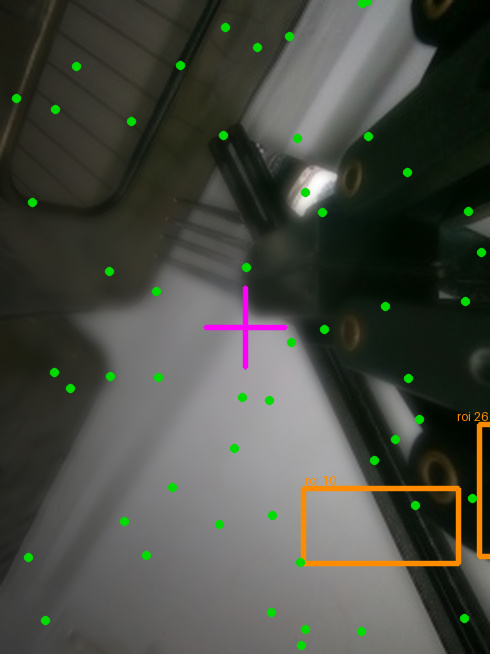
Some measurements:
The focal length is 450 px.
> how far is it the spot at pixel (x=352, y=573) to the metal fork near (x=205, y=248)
102 mm
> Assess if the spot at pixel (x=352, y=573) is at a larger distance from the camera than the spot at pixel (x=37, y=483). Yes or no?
no
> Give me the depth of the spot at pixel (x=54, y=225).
95 mm
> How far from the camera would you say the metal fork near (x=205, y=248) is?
131 mm
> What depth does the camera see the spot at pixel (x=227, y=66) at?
103 mm
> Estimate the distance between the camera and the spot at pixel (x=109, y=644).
176 mm
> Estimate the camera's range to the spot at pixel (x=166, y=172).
111 mm
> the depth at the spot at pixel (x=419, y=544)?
92 mm
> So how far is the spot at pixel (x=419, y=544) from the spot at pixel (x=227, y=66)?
114 mm
